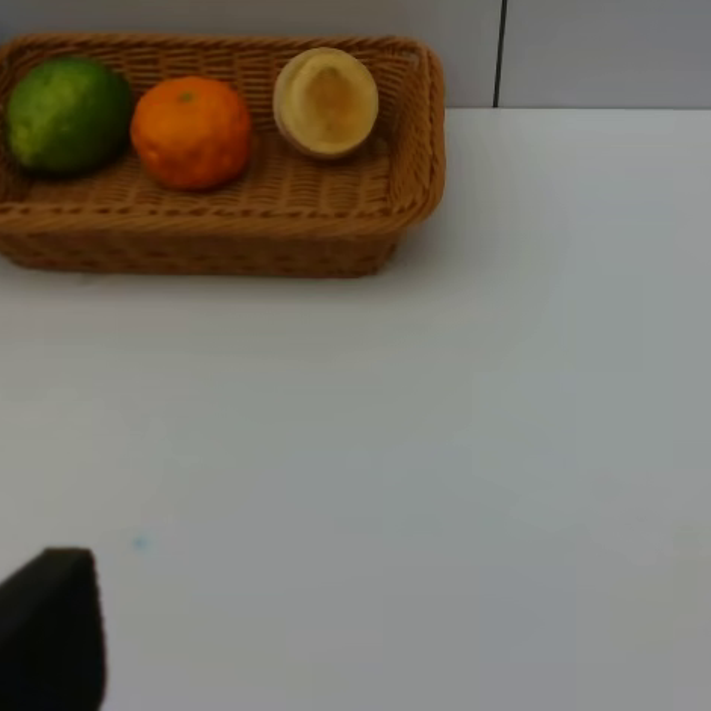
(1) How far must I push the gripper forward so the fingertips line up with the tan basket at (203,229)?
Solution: Approximately 424 mm
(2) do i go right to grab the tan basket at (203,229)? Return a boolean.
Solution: False
